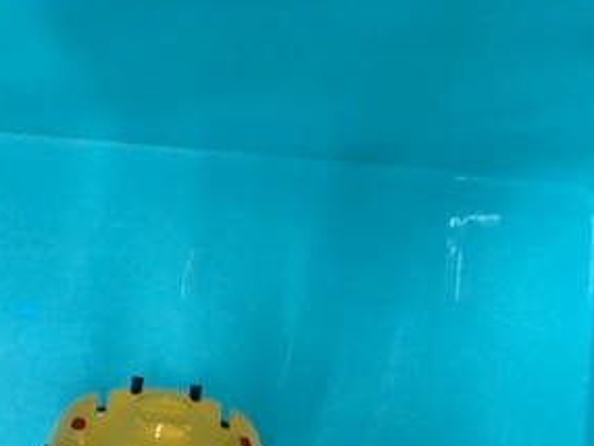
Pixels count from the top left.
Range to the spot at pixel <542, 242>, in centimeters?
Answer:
Around 21.3 centimeters.
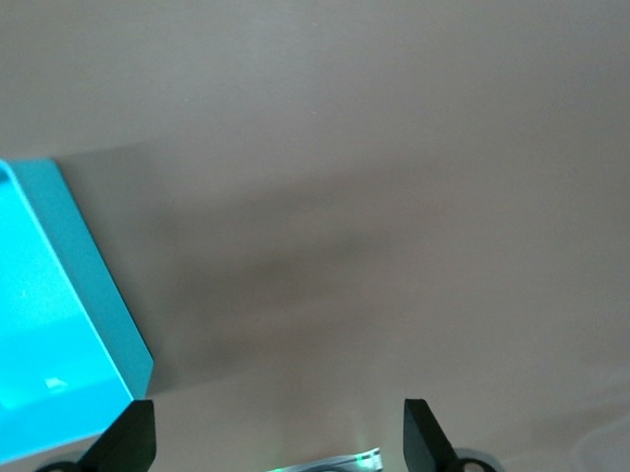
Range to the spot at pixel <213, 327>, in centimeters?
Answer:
Around 57.1 centimeters.
